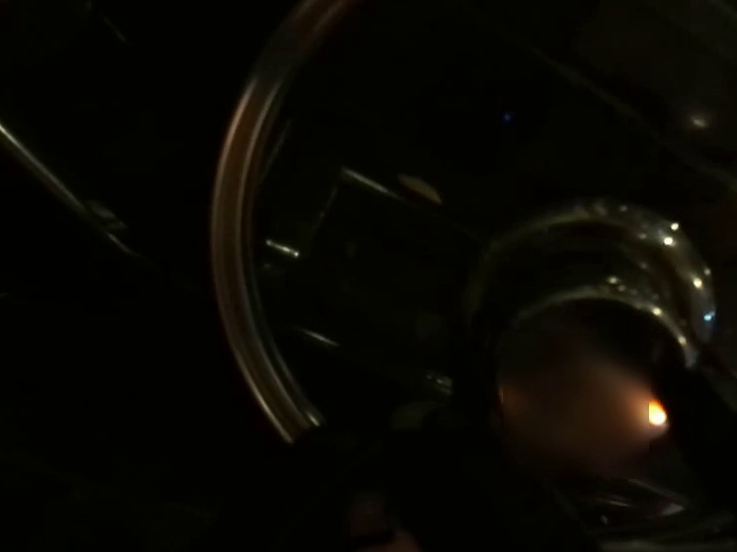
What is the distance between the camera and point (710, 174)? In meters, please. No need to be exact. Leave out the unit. 0.19
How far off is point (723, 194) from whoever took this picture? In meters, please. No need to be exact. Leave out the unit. 0.19
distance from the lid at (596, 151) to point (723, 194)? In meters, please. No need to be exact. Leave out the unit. 0.04
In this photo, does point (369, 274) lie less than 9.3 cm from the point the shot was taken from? nope
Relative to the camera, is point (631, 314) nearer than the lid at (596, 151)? yep
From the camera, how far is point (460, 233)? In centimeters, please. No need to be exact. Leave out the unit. 22
